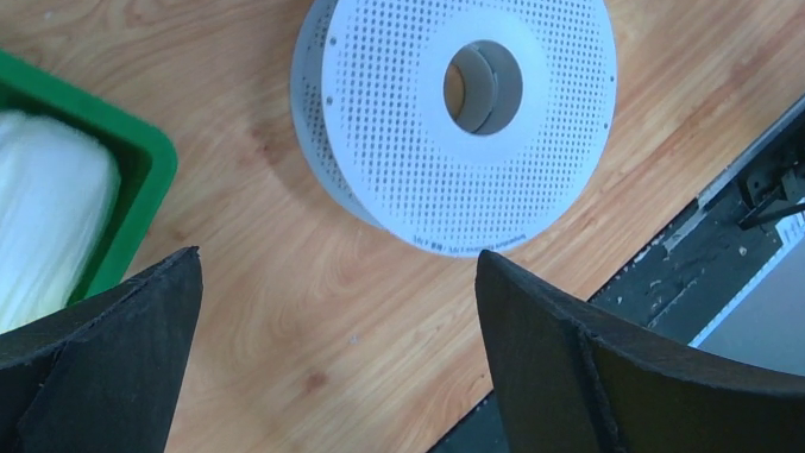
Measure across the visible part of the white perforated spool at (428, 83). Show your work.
Physical size ≈ 20.6 cm
Edges: (291, 83), (615, 83)
Size in pixels = 615 - 291 = 324 px
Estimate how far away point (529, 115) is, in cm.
31.1
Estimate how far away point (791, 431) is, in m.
0.05
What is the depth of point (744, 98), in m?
0.47
